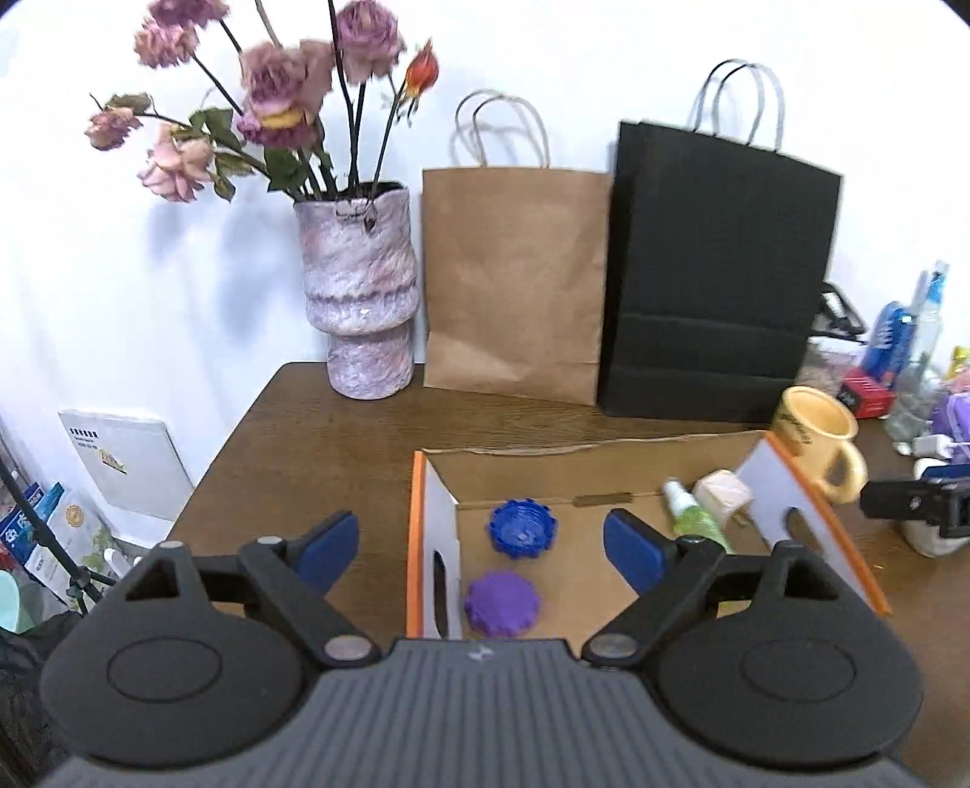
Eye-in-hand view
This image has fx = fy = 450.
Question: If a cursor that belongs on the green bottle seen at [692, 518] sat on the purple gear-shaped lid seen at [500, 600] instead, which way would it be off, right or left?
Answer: Left

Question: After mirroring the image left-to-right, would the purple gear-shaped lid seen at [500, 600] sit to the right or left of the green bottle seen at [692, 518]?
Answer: Right

